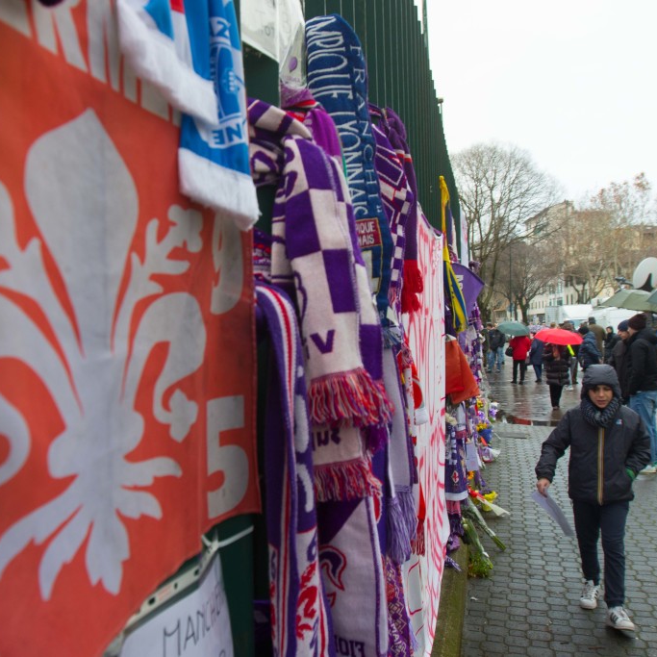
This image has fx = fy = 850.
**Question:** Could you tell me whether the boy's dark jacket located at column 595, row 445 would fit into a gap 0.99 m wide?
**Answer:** Yes.

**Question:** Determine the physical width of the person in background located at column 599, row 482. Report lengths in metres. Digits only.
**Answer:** 0.49

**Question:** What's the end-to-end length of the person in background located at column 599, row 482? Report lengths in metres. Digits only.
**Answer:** 1.33

